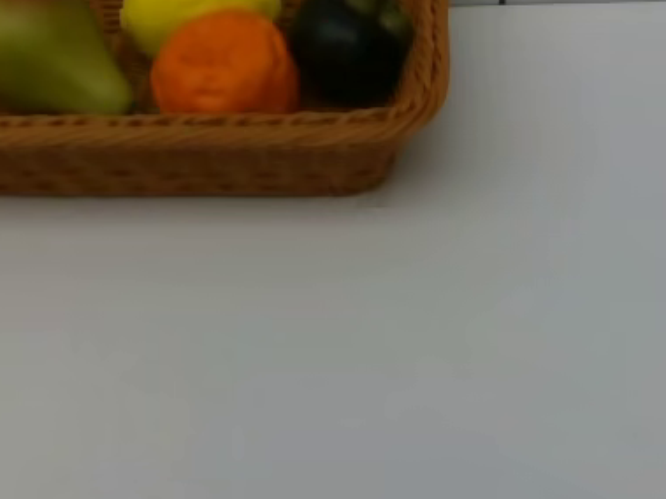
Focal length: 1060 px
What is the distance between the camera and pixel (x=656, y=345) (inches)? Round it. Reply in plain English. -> Along the camera's viewing axis, pixel (x=656, y=345) is 19in out.
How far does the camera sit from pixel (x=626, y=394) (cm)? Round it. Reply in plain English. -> From the lens, pixel (x=626, y=394) is about 46cm away.
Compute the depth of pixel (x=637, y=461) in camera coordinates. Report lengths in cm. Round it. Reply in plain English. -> The distance between the lens and pixel (x=637, y=461) is 43cm.
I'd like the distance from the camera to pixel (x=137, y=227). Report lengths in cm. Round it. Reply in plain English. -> From where the picture was taken, pixel (x=137, y=227) is about 56cm away.
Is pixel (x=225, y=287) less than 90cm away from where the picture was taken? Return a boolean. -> True
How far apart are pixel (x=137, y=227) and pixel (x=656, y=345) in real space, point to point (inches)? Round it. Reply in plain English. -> A string stretched from pixel (x=137, y=227) to pixel (x=656, y=345) would measure 11in.
